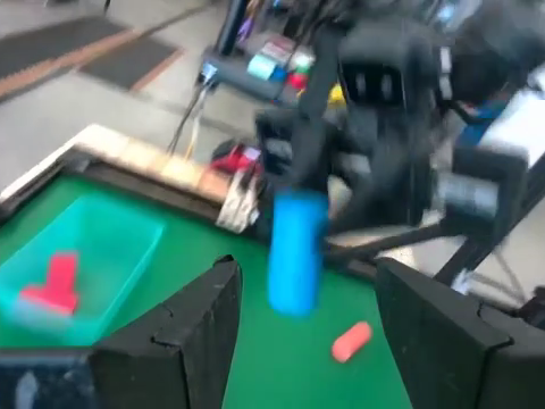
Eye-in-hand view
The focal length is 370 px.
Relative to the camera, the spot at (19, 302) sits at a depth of 38.8 cm.
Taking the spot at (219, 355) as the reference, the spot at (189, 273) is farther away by 48.5 cm.
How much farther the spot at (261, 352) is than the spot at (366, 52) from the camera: 27.9 cm.
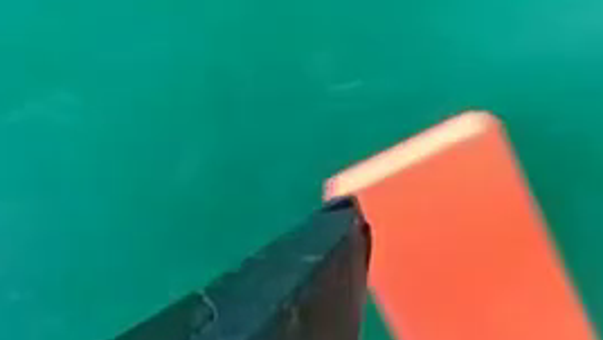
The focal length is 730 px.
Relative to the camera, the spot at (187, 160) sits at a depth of 13.6 cm.
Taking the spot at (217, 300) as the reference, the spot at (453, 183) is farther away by 4.2 cm.
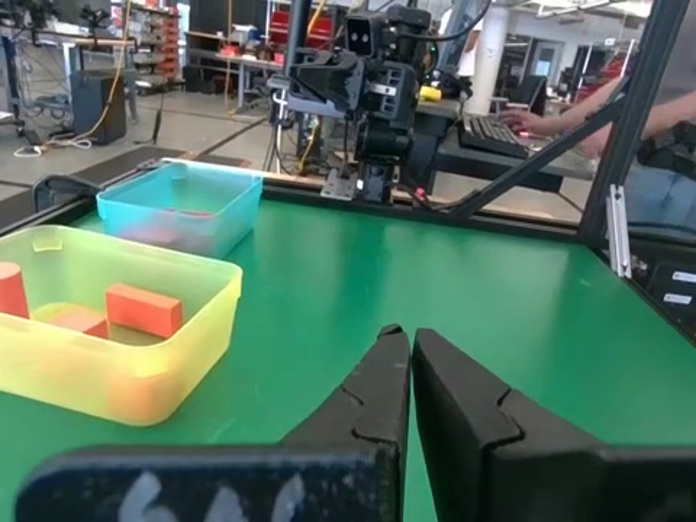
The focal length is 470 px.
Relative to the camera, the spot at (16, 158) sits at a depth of 288.7 cm.
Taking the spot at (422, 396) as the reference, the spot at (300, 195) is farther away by 71.5 cm.
